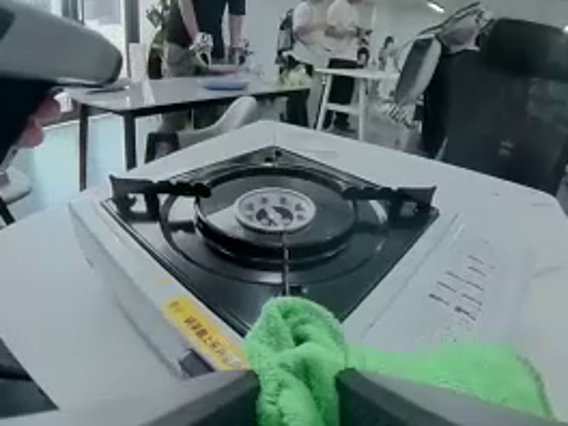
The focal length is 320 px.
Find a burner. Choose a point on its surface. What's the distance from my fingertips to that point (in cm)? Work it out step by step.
Where the fingertips would meet: pixel (287, 364), depth ≈ 10.7 cm
Burner: pixel (263, 209), depth ≈ 26.7 cm
Ahead = object depth − fingertip depth = 26.7 − 10.7 = 16.0 cm
Right of the fingertips ≈ -2.9 cm
Down from the fingertips ≈ -5.4 cm
Distance = √(ahead² + right² + down²) = √(16.0² + (-2.9)² + (-5.4)²) = 17.1 cm
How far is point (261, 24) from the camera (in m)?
4.861
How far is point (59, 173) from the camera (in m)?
2.255
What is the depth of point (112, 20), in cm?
336.5
